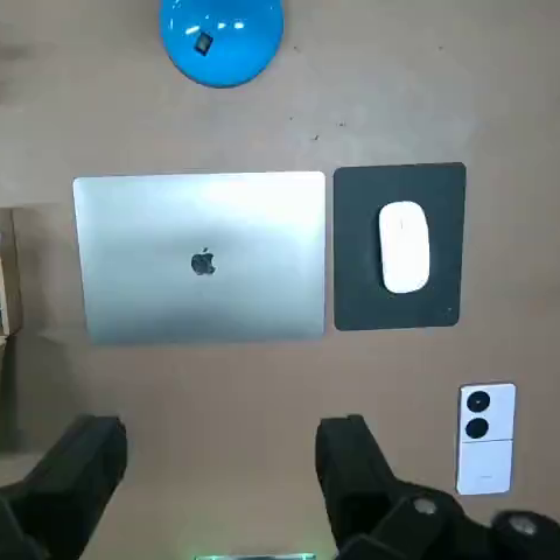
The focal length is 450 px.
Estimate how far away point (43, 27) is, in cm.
51.5
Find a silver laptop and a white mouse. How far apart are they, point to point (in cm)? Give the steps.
Silver laptop: at (194, 257), depth ≈ 56.6 cm
White mouse: at (404, 228), depth ≈ 54.2 cm
Gap across the image ≈ 25.8 cm
Depth gap = 56.6 - 54.2 = 2.4 cm
Total distance = sqrt(gap across the image^2 + depth gap^2) = sqrt(25.8^2 + 2.4^2) = 25.9 cm
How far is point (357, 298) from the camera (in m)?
0.583
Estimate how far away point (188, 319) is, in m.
0.584
